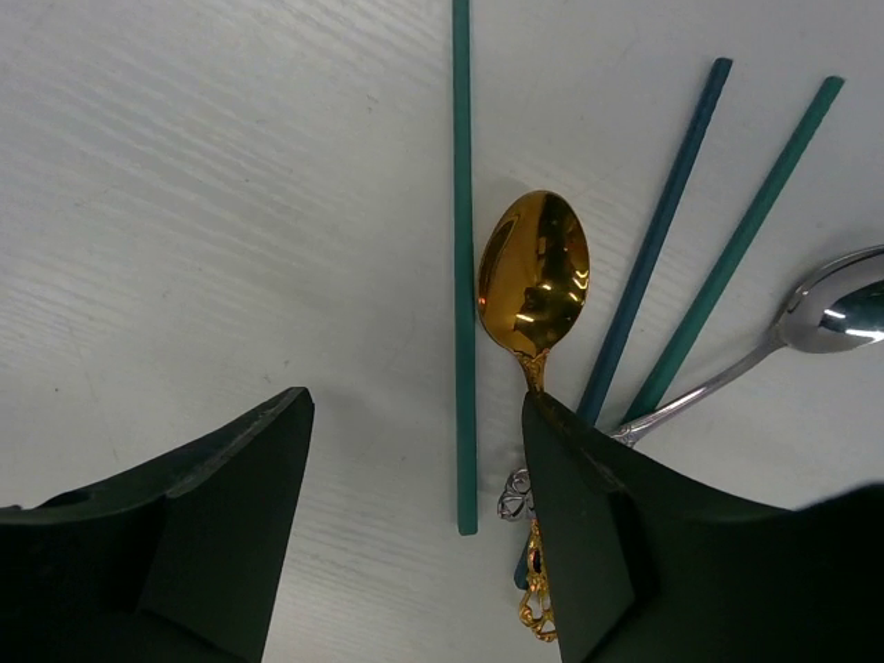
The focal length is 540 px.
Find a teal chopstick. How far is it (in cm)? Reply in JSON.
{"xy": [652, 392], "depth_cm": 18.3}
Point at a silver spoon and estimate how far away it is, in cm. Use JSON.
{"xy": [833, 314], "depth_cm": 16.7}
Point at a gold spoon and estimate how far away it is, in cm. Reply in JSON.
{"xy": [535, 258], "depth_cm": 14.7}
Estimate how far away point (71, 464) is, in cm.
17.5
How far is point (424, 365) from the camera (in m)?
0.175
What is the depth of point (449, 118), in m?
0.153
